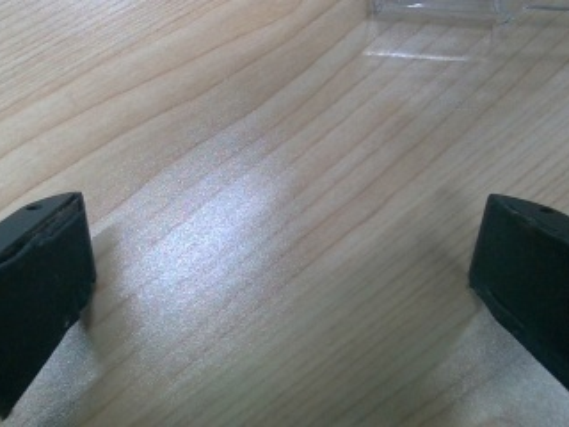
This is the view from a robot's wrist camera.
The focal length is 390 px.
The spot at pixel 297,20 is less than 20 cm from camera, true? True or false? true
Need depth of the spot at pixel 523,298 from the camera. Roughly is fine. The distance between the lens and the spot at pixel 523,298 is 8 cm.
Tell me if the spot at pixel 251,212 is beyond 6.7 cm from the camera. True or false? true
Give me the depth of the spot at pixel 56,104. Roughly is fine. The z-distance from the camera to the spot at pixel 56,104 is 11 cm.
